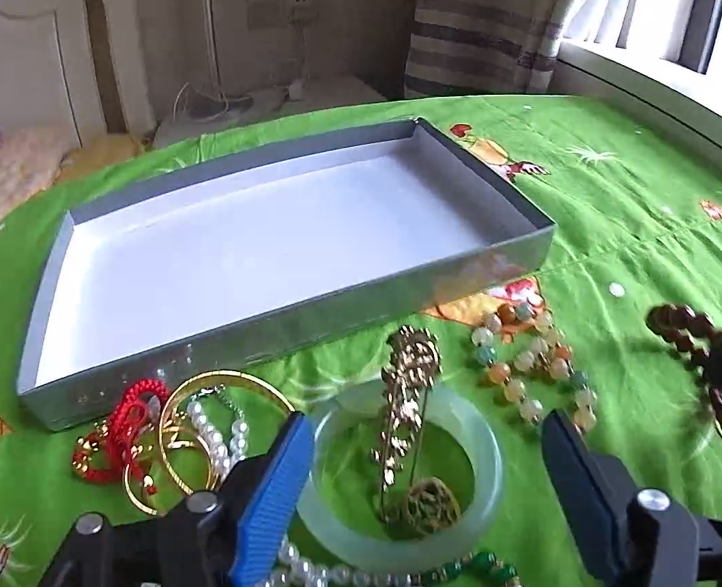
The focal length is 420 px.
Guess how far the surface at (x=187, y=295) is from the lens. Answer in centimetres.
It's about 22.7 centimetres away.
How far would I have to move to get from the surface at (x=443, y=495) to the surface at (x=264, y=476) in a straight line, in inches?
It's about 3.2 inches.
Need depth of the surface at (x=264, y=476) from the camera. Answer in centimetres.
That's 8.4 centimetres.
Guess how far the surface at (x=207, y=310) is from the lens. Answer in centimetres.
Depth: 21.8 centimetres.
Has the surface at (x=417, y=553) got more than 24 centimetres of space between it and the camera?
no
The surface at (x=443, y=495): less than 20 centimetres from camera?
yes
